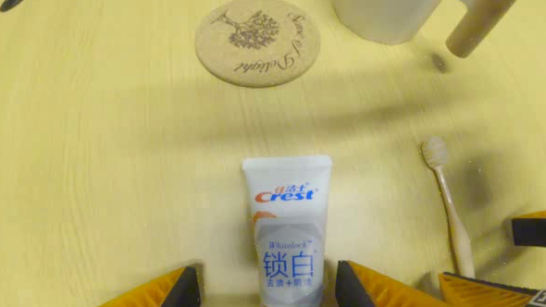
The pale wooden desk seen at (51, 114) sits 0.18 m from the camera.
Measured from the camera, pixel (286, 20) is 0.21 m away.
From the pale wooden desk seen at (51, 114) to pixel (440, 251) it is 0.31 m.
Pixel (378, 193) is at a depth of 0.18 m.
